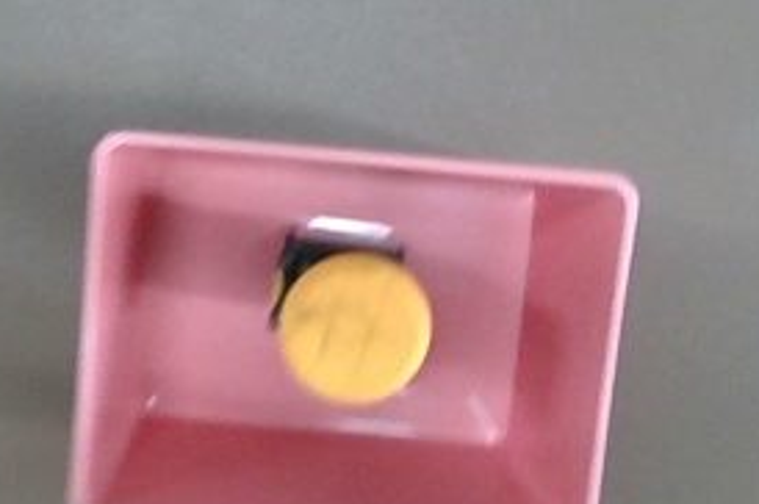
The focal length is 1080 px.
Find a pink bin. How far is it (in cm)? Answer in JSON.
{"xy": [200, 438], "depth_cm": 34.7}
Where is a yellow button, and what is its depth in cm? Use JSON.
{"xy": [355, 319], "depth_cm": 27.5}
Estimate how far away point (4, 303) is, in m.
0.359
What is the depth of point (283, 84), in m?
0.351
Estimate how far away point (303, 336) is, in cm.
27.6
